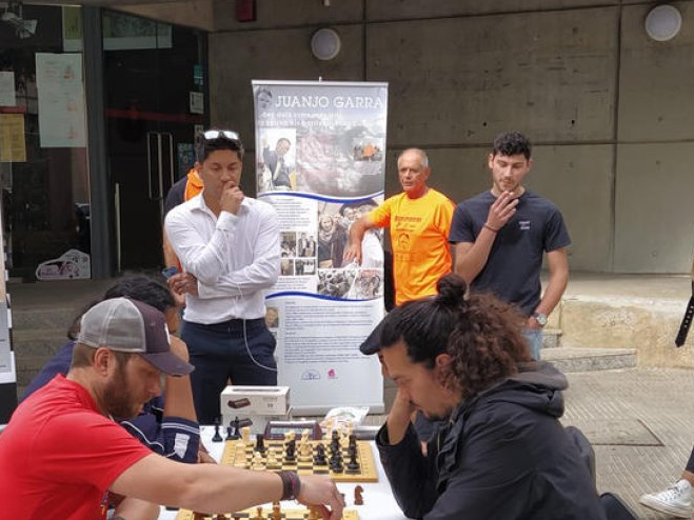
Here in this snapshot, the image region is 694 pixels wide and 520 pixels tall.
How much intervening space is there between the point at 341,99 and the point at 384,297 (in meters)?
1.36

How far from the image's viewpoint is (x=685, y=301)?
265 inches

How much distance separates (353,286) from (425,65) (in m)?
4.37

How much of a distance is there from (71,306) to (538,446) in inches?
213

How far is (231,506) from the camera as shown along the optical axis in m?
1.78

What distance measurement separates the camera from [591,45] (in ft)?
27.3

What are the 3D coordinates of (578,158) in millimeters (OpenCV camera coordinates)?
(2445, -1086, 8483)

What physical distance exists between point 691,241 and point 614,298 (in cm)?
199

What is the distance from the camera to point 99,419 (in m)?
1.71

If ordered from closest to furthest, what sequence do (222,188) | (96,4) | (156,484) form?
(156,484), (222,188), (96,4)

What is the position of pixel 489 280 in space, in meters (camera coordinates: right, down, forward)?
(0.71, 0.10, 3.99)

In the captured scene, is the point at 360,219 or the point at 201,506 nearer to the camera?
the point at 201,506

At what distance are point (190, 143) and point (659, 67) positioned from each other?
5.17 meters

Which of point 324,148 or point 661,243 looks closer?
point 324,148

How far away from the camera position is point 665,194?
8.29 metres

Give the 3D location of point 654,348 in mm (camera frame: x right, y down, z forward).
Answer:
(2550, 739, 6762)

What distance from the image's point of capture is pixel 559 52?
8.43 m

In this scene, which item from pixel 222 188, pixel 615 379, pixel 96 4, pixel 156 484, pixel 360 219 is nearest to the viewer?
pixel 156 484

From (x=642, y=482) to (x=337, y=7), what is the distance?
21.0ft

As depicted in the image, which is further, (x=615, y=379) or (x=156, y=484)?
(x=615, y=379)

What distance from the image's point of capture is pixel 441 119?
8806 mm

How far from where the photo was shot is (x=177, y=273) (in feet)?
12.5

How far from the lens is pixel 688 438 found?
16.5ft
